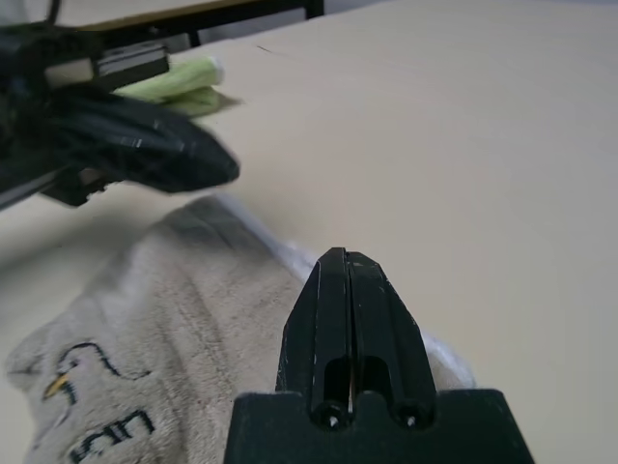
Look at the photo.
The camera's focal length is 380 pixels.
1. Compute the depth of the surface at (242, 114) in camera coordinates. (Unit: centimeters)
41.5 centimetres.
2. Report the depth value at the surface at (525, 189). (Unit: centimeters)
28.1 centimetres.
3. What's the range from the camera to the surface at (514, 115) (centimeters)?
38.5 centimetres.
